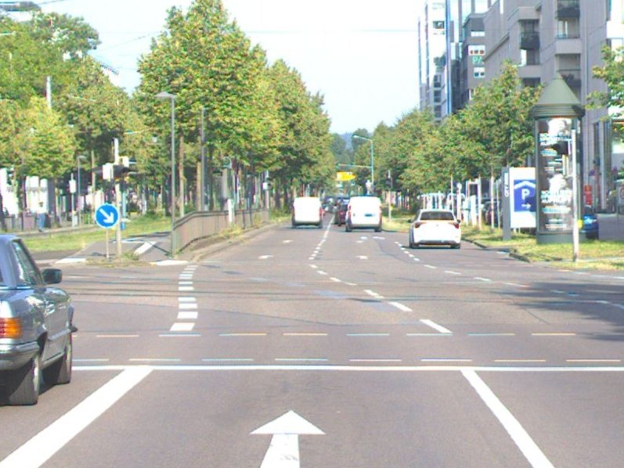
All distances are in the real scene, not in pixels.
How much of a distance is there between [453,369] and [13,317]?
6.57 m

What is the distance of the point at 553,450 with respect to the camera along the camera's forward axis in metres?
16.7

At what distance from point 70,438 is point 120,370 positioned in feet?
23.5

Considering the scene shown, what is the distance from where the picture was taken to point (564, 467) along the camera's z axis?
51.0 ft

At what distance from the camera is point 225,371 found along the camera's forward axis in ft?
80.1

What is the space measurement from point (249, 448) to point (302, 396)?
4.41 metres

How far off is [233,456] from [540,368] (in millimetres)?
8912

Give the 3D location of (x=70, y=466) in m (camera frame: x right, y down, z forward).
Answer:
(-1.40, 1.34, 15.66)

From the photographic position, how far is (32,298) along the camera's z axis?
1972 centimetres

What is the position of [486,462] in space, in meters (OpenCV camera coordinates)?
(1.04, 1.35, 15.92)

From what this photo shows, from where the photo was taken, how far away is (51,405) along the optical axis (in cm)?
2004

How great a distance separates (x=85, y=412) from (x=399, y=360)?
22.8ft

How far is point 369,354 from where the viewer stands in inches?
1059

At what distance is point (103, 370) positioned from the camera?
80.3 ft

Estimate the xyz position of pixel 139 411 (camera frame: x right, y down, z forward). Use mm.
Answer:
(-1247, 1277, 19508)

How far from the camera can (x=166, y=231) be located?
67.6 m

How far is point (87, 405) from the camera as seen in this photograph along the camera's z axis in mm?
20363
